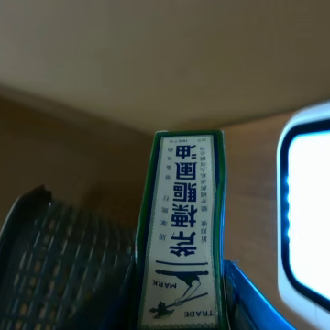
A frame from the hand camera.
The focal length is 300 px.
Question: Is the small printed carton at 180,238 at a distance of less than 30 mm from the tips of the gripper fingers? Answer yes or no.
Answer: yes

